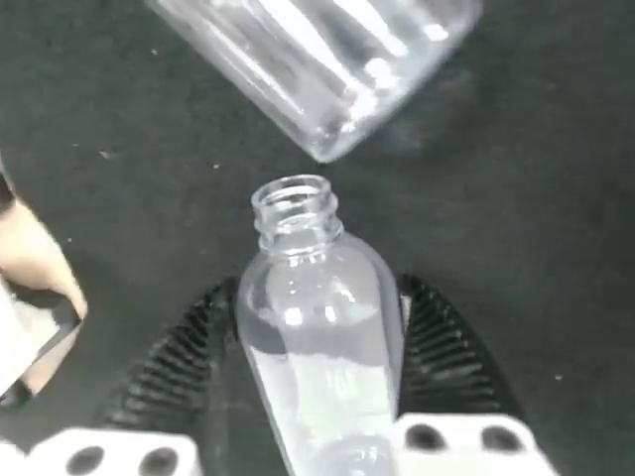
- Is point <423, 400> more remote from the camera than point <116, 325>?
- No.
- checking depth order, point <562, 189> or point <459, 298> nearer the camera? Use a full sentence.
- Comparing point <562, 189> with point <459, 298>, the nearer to the camera is point <562, 189>.
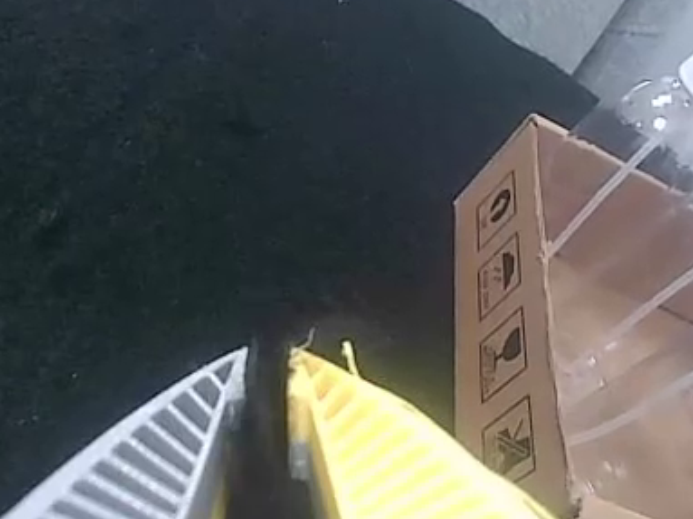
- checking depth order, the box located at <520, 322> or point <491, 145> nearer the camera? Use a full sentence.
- Comparing the box located at <520, 322> with point <491, 145>, the nearer to the camera is the box located at <520, 322>.
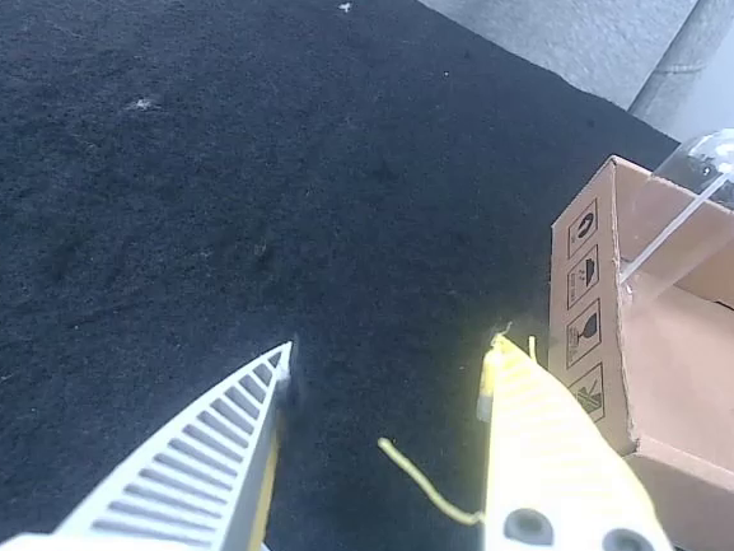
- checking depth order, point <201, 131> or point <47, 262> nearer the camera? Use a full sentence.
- Comparing point <201, 131> with point <47, 262>, the nearer to the camera is point <47, 262>.
